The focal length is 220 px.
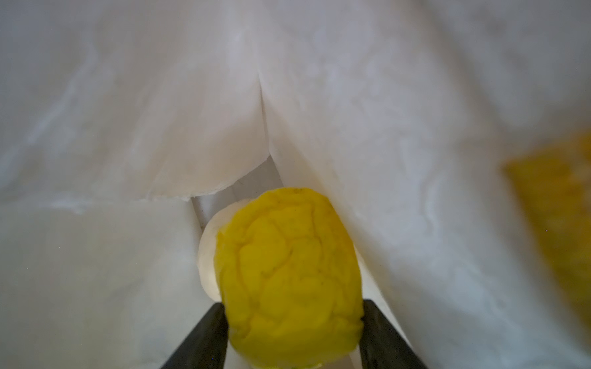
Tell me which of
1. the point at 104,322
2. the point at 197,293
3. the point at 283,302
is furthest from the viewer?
the point at 197,293

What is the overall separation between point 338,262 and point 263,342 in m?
0.034

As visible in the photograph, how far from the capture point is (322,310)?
0.235 ft

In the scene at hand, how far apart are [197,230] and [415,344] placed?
158 millimetres

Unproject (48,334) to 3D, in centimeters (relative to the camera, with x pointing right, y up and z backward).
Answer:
(-9.8, -5.6, -8.7)

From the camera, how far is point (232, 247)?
81 millimetres

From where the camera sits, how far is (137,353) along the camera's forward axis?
0.394ft

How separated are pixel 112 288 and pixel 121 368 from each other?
0.122 feet

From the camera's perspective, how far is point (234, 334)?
0.239ft

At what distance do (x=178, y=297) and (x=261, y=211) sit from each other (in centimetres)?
10.9

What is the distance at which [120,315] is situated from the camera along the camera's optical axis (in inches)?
4.61

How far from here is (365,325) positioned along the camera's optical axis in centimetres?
8.1

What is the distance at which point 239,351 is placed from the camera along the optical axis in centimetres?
7.3

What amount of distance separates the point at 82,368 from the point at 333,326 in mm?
114

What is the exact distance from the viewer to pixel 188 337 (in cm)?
7.2

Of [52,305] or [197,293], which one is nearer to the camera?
[52,305]

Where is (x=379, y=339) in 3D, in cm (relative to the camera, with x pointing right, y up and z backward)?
(2.7, -4.6, -7.1)

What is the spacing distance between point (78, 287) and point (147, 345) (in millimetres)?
52

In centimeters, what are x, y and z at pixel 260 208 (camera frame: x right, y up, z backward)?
(-1.4, -0.9, -8.8)

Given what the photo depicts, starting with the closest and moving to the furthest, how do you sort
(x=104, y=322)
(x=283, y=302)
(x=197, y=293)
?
(x=283, y=302)
(x=104, y=322)
(x=197, y=293)

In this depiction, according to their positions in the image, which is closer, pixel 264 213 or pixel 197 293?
pixel 264 213

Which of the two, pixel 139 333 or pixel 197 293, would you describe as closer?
pixel 139 333

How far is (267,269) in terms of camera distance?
7.5cm
